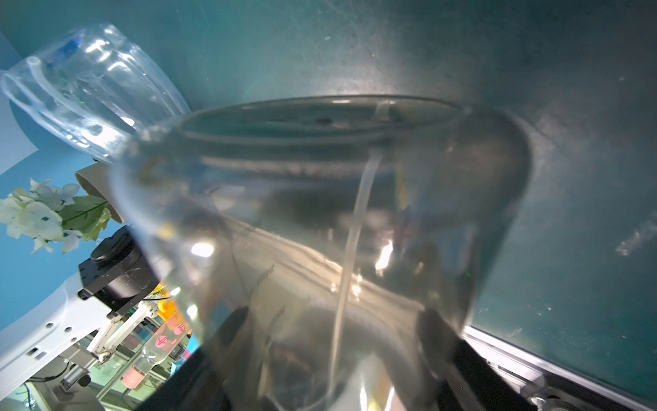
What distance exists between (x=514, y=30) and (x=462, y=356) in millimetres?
112

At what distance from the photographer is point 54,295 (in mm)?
284

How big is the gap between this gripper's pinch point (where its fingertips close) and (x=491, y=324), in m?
0.168

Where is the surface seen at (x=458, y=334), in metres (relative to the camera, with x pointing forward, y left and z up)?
(0.199, -0.112, -0.113)

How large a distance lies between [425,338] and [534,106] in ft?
0.333

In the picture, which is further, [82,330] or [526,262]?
[82,330]

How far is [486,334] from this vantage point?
19.6 centimetres

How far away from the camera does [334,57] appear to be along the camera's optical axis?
12.8 cm

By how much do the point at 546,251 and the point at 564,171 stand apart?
0.050m

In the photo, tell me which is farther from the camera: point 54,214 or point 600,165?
point 54,214

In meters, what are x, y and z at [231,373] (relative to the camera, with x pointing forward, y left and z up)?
(0.067, 0.028, -0.049)

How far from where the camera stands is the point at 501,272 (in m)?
0.155

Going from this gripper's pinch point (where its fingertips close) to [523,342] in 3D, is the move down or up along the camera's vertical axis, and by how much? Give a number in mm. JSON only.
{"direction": "down", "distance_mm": 59}

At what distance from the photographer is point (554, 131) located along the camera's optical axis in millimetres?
101

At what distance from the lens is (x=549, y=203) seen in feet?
0.387

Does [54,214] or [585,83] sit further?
[54,214]

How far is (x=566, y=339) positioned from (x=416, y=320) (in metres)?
0.155

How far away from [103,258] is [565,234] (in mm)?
474

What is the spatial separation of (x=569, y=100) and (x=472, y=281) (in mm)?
120

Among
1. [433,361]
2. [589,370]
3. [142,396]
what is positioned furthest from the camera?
[142,396]

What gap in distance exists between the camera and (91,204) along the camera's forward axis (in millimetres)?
308

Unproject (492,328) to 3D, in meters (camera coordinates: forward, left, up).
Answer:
(0.189, -0.135, -0.103)

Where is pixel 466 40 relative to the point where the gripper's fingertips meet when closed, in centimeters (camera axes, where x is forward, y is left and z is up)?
(0.3, -5.9, 11.2)

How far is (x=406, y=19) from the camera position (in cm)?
10.4

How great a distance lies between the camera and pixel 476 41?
9.7cm

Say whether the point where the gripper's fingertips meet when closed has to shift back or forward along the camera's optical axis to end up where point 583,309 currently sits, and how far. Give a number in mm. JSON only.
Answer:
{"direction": "forward", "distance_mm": 47}

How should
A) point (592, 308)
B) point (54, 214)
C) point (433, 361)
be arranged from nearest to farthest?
point (433, 361)
point (592, 308)
point (54, 214)
